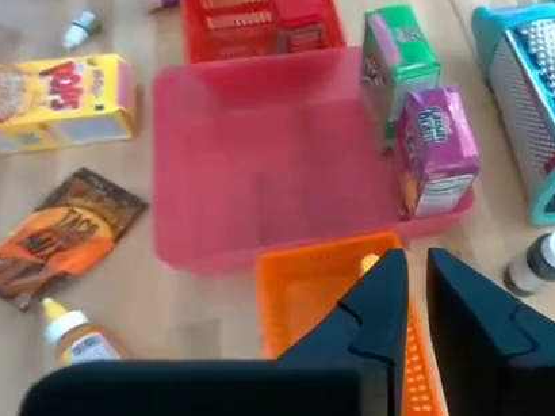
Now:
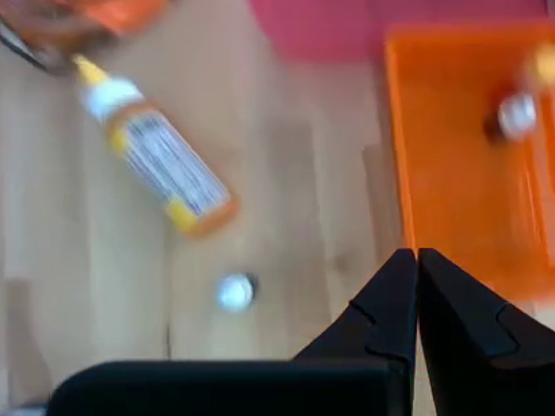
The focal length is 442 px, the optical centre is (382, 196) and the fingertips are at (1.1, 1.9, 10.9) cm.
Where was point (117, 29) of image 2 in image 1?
[74, 272]
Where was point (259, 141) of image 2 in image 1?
[175, 341]
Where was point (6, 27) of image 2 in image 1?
out of view
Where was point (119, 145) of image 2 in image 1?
[65, 362]
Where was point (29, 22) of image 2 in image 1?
[11, 279]
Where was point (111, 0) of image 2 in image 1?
[72, 252]
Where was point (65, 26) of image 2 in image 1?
[36, 277]
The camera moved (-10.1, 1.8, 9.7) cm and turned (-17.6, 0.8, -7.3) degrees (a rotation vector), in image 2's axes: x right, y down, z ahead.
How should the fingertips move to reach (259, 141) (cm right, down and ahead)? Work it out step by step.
In image 1: (175, 341)
Lens distortion: small
Corrected for the turn = (175, 341) rotated by (17.6, -0.8, 7.3) degrees = (169, 175)
Parallax in x = 169 - 259 = -90 px
Pixels from centre = 169 - 382 = -213 px
Depth = (focal length · move right - pixels from centre · move ahead) / parallax = (442 · (-10.1) - (-213) · 9.7) / (-90) = (-4464.2 - (-2066.1)) / (-90) = -2398.1 / (-90) = 26.6 cm
Right of the camera = (x - centre x) · depth / focal length = (259 - 382) · 26.6 / 442 = -7.4 cm
Down from the camera = (y - centre y) · depth / focal length = (141 - 196) · 26.6 / 442 = -3.3 cm
From the fingertips = (right, down, depth) - fingertips = (-7.4, -3.3, 26.6) - (1.1, 1.9, 10.9) = (-8.5, -5.2, 15.7) cm
If I closed now, would that point be between the fingertips? no
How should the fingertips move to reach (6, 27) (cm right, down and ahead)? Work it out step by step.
In image 1: out of view, so can't triangulate
Estimated depth ≈ 23.2 cm
Right of the camera ≈ -20.1 cm
Down from the camera ≈ -8.9 cm
From the fingertips = (right, down, depth) - fingertips = (-20.1, -8.9, 23.2) - (1.1, 1.9, 10.9) = (-21.2, -10.8, 12.3) cm
If I closed now, would that point be between the fingertips? no
